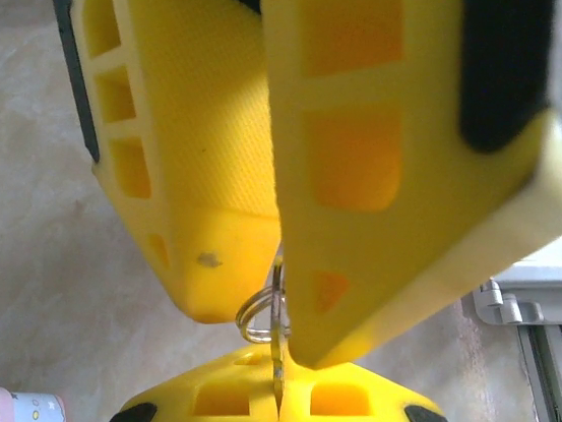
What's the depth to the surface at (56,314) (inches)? 13 in
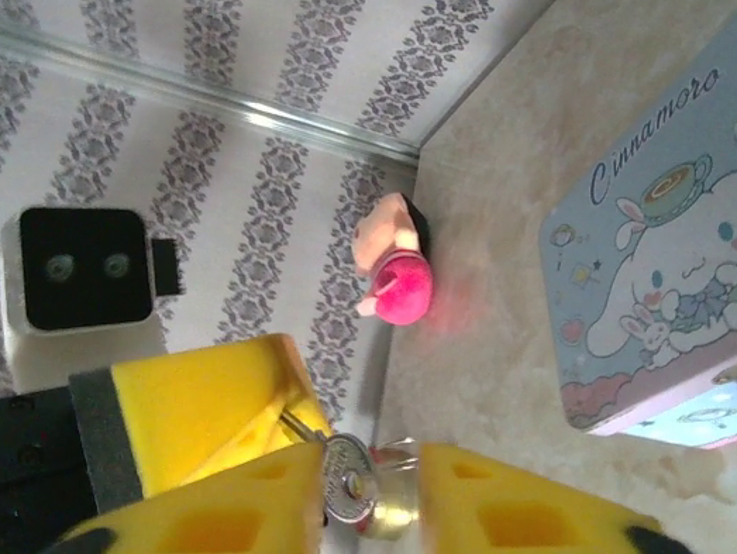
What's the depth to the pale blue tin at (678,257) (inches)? 9 in
